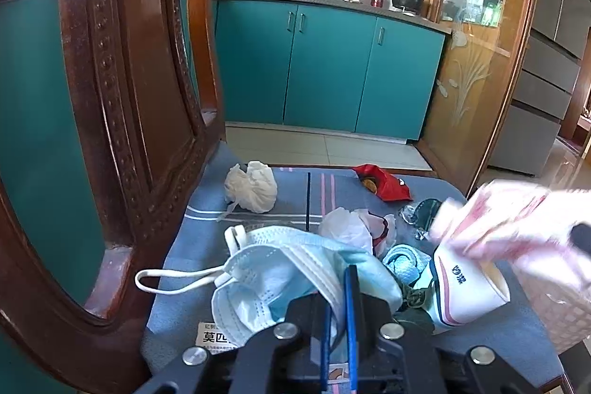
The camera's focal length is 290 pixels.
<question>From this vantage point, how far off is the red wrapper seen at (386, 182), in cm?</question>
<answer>40.3 cm</answer>
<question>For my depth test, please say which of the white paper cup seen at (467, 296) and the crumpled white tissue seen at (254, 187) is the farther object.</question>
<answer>the crumpled white tissue</answer>
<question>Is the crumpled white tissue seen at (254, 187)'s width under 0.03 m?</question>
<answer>no</answer>
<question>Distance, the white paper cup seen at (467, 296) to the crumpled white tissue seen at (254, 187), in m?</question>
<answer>0.266 m</answer>
